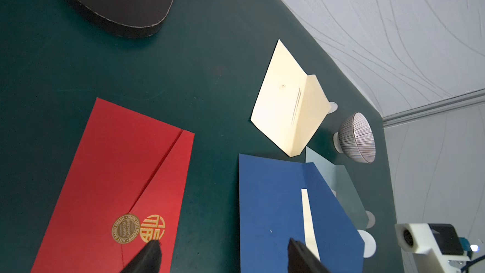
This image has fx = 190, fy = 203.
fingertips past the striped bowl at (354, 143) after moving the gripper 30 inches forward?
yes

would sliding the gripper to the right take it further from the striped bowl at (354, 143)?
no

From the gripper, is the cream envelope toward the right or left edge of the image?
right

